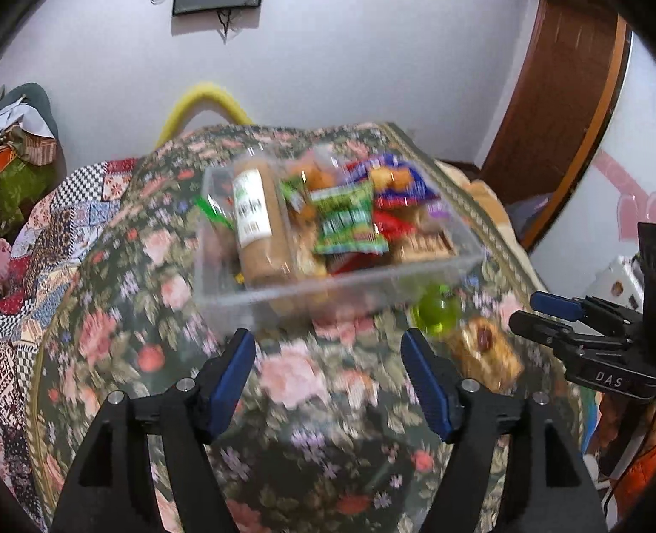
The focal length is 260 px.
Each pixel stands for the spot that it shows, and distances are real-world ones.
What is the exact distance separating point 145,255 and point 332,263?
0.693 ft

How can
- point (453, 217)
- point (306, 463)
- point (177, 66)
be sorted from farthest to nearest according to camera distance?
point (177, 66)
point (453, 217)
point (306, 463)

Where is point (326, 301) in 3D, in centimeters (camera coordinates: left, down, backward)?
(0.1, 2.7, -20.2)

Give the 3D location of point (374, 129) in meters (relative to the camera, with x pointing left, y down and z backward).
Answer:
(-0.112, -0.334, -0.569)

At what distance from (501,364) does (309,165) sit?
0.25 m

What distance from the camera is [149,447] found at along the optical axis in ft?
0.45

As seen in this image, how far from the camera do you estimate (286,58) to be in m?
0.98

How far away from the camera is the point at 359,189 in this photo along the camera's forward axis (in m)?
0.21

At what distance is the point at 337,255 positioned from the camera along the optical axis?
8.63 inches

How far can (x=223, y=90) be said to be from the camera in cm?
99.9

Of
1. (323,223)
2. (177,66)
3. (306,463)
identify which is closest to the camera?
(306,463)

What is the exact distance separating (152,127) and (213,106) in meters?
0.34

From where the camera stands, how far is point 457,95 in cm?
138.6

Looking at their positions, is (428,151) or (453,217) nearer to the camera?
(453,217)

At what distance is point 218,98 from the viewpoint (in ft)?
3.31

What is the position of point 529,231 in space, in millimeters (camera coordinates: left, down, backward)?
(-1043, -181, -1051)

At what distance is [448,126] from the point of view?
5.251 feet

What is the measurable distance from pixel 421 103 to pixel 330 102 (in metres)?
0.64

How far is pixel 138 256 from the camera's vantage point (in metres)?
0.24

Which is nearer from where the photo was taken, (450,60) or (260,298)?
(260,298)

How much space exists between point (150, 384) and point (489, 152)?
2.45 m

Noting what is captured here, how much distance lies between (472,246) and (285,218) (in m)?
0.18

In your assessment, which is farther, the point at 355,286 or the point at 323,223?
the point at 323,223
